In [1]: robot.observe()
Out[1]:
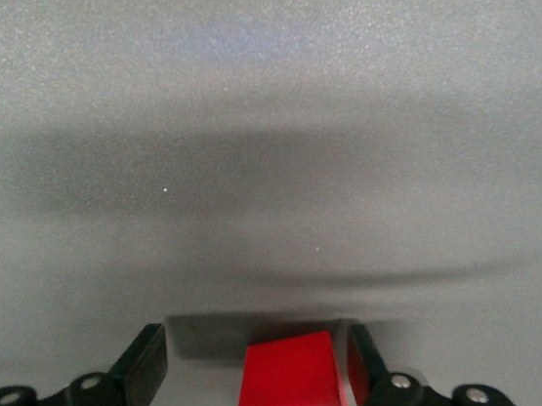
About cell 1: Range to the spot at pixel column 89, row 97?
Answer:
Approx. 5.0 inches
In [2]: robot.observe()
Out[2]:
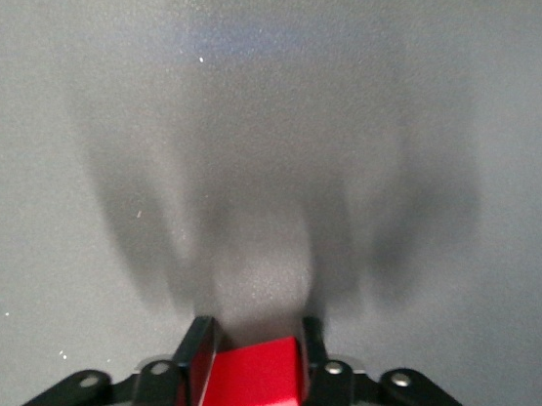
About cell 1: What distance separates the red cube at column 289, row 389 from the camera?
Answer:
Approx. 4.8 inches
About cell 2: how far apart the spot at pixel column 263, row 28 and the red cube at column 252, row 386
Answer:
Approx. 4.8 inches
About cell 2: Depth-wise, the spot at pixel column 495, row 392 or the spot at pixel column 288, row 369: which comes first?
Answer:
The spot at pixel column 288, row 369
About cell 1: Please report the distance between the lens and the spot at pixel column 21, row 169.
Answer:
Approx. 5.3 inches
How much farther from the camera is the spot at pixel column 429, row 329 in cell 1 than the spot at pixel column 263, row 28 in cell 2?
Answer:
0.9 inches
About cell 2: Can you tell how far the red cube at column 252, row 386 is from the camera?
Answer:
Approx. 5.2 inches
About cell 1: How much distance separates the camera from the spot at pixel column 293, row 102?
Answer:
Approx. 4.9 inches
